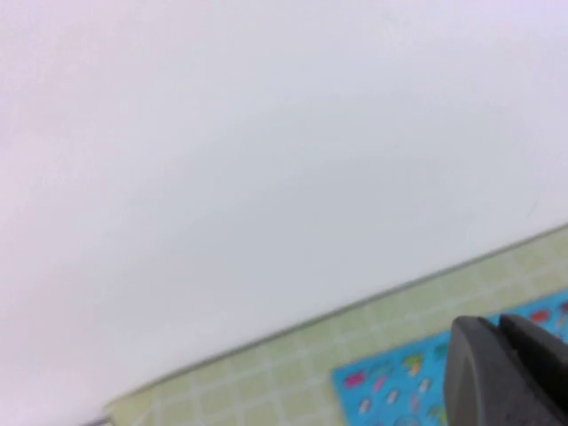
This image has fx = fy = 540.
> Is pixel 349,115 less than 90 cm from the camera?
Yep
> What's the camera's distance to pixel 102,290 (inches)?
Around 21.9 in.
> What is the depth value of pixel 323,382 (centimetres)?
Pixel 323,382 sits about 65.4 cm away.
